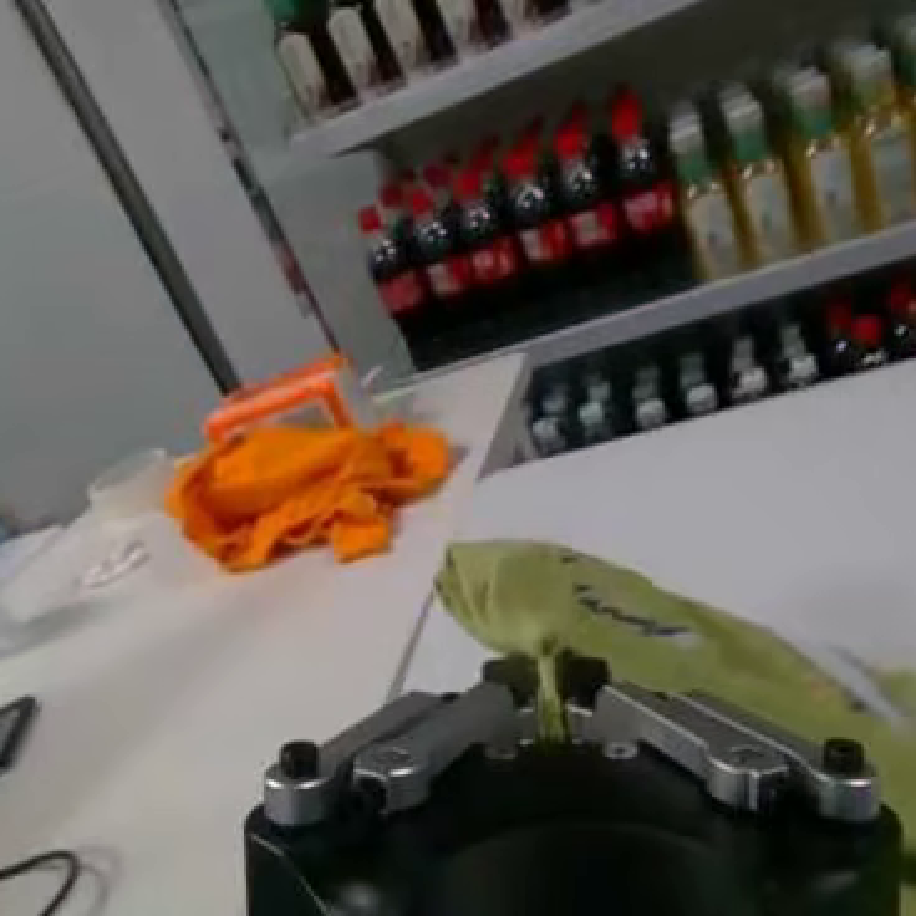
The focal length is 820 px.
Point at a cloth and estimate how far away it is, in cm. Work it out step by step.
Pixel: (285, 489)
Edge pixels: (170, 507), (442, 478)
Size in the image = sqrt((442 - 170)^2 + (507 - 478)^2) = 274 px
Physical size ≈ 23.6 cm
Distance from the camera = focal length * physical size / size in the image = 820 * 23.6 / 274 = 70.6 cm
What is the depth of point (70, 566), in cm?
85.7
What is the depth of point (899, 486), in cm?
45.7
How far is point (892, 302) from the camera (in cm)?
108.7
